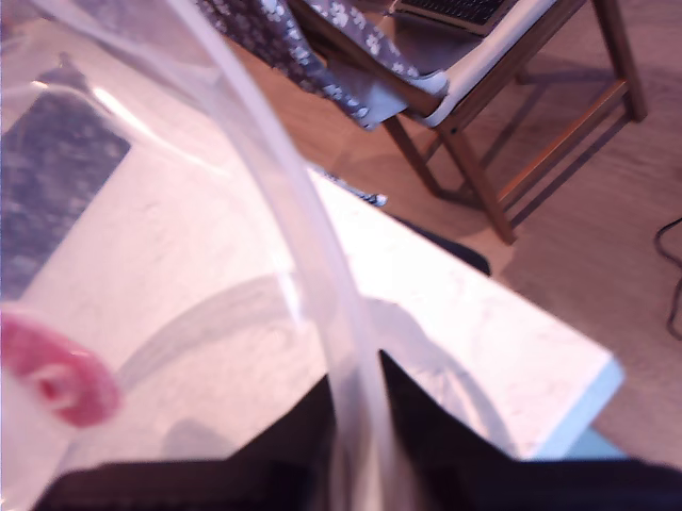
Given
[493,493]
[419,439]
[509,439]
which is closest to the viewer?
[493,493]

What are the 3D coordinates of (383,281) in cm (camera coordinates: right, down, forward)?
(1.2, 0.7, 19.7)

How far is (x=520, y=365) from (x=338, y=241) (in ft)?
0.347

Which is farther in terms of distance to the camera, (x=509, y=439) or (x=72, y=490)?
(x=509, y=439)

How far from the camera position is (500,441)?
141mm

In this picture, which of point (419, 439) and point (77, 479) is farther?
point (419, 439)

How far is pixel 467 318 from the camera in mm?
166

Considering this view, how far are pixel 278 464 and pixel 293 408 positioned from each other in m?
0.039

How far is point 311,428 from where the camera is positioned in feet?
0.293

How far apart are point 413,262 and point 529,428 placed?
0.076 m

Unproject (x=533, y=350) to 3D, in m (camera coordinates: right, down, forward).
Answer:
(0.055, 0.026, 0.147)

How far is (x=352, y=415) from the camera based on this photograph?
4.44 inches

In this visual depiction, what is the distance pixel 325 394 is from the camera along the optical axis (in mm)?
103

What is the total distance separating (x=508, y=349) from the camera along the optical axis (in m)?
0.152

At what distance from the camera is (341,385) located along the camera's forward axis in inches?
4.32

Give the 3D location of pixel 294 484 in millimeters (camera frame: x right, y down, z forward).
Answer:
(-8, 30, 65)

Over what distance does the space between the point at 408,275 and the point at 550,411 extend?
0.237 feet

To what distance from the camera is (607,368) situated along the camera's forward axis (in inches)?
5.54

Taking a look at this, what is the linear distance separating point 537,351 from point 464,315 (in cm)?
2.8

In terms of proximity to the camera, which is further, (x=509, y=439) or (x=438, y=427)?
(x=509, y=439)

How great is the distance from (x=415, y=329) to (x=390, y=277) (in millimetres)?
28

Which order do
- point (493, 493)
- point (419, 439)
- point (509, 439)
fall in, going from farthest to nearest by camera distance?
1. point (509, 439)
2. point (419, 439)
3. point (493, 493)

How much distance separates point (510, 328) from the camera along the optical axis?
0.155m
